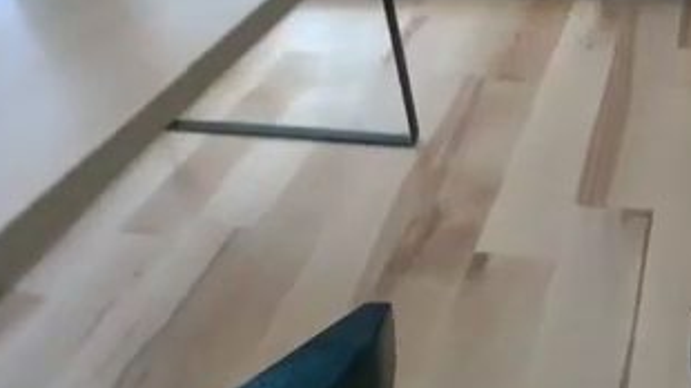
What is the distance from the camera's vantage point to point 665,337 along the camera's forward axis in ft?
0.98

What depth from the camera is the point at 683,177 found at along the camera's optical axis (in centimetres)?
37.7

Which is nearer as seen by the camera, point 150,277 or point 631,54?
point 150,277

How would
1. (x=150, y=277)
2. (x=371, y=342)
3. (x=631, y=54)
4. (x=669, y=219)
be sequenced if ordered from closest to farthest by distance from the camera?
(x=371, y=342) → (x=669, y=219) → (x=150, y=277) → (x=631, y=54)

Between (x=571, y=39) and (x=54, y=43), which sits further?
(x=571, y=39)

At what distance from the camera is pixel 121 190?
49.3 centimetres

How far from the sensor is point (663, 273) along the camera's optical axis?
0.33 meters

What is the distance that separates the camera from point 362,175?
448 millimetres

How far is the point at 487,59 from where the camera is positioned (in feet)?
1.74

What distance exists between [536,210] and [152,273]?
21.3cm

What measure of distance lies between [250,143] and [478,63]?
0.17 metres

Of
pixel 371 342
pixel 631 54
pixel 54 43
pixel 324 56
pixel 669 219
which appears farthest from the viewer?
pixel 324 56

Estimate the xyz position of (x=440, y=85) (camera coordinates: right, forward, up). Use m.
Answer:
(0.068, 0.511, 0.077)

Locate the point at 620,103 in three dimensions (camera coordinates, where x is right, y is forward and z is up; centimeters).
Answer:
(17.7, 44.5, 5.9)

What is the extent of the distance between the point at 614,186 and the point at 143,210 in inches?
11.12

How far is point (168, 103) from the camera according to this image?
0.27 m

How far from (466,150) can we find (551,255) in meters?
0.11

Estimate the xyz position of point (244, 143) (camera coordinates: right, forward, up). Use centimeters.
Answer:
(-6.5, 50.6, 3.4)

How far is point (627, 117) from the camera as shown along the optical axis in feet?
1.42

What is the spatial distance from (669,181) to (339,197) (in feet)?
0.62

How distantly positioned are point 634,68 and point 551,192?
0.14 meters

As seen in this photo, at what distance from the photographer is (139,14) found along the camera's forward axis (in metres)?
0.32
